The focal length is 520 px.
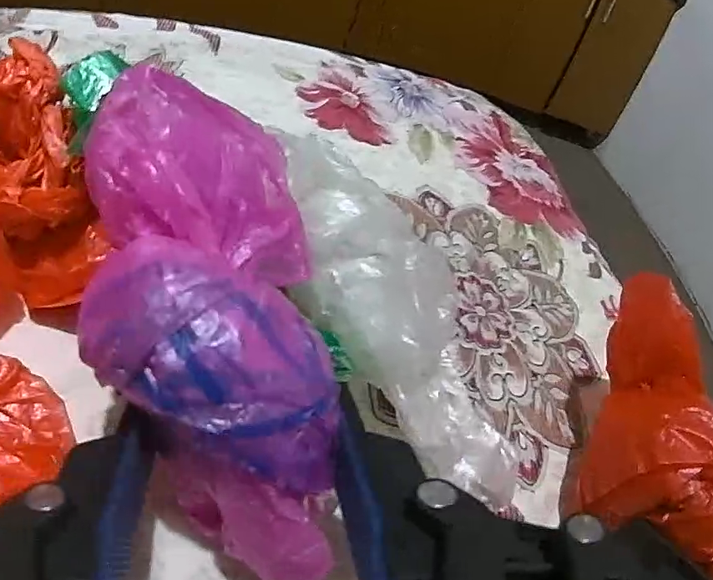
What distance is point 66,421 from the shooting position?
0.369 ft

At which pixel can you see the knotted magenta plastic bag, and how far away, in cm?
(211, 340), 8.5 cm

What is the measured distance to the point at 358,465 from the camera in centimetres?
9.0

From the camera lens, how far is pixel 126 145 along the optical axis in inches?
3.81

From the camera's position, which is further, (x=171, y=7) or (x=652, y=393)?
(x=171, y=7)

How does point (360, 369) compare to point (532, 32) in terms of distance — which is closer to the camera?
point (360, 369)

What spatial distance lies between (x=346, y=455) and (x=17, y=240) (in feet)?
0.375

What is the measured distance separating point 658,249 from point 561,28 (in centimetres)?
81.6

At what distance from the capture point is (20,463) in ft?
0.328

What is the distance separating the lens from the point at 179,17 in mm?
1292

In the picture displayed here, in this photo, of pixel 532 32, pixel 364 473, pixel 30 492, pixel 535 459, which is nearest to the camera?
pixel 30 492

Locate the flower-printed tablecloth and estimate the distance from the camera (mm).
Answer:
(512,165), 317 mm

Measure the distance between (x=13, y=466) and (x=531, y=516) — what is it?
0.157 meters

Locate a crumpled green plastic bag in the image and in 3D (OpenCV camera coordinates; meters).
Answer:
[94, 81], at (-0.074, -0.062, 0.127)

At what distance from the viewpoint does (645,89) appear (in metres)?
1.672

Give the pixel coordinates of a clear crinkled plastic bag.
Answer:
[378,282]

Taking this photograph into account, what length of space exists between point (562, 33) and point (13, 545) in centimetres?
189.9

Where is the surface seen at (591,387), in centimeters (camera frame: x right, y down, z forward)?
(10.6, 4.2, 20.9)

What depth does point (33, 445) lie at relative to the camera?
0.104 m

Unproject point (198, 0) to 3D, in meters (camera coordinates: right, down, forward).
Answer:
(-0.420, -0.843, 1.265)

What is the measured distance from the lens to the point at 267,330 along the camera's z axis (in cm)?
9.1
